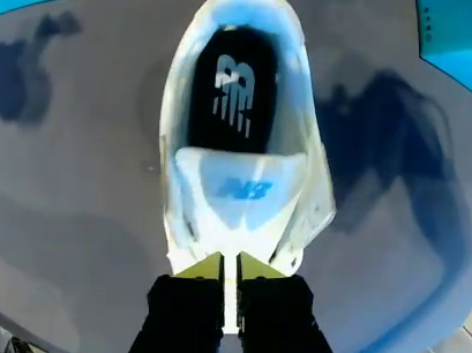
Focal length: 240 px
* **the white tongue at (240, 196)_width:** 56 mm.
